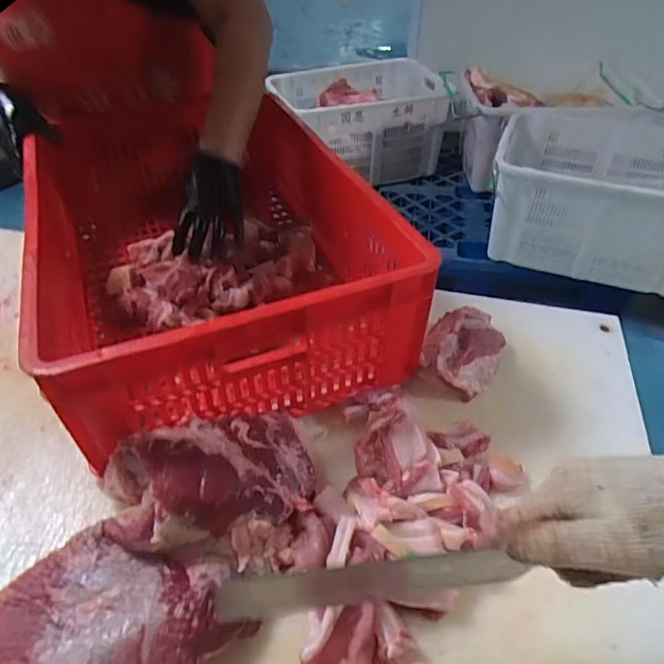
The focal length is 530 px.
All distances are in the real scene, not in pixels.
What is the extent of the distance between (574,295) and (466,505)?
4.821 ft

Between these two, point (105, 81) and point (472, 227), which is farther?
point (472, 227)

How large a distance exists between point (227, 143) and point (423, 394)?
67.6 centimetres

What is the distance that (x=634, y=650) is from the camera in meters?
0.452

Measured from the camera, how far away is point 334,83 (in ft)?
7.984

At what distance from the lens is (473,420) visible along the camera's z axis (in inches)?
24.10

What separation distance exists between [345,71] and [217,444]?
2.240 m

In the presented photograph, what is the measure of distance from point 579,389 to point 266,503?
417mm

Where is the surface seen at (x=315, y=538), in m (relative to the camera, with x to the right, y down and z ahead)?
(-0.016, 0.192, 0.491)

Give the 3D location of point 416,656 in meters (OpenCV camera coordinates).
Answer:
(0.070, 0.270, 0.438)

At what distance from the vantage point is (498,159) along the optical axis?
1.599 metres

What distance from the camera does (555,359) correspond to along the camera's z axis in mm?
698

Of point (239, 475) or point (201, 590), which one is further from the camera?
point (239, 475)

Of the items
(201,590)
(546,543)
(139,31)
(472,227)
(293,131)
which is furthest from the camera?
(472,227)

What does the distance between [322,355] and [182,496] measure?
0.206m

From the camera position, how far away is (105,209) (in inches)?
38.28

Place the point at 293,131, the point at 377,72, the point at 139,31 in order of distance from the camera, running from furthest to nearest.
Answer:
the point at 377,72 > the point at 293,131 > the point at 139,31

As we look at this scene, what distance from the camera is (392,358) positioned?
0.625 m

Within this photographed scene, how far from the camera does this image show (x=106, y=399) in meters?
0.497

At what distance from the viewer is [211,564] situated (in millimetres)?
461

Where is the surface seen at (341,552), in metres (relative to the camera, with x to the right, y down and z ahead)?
(0.008, 0.195, 0.464)

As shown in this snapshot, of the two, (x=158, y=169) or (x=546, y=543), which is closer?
(x=546, y=543)

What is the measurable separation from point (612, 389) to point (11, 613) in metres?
0.670
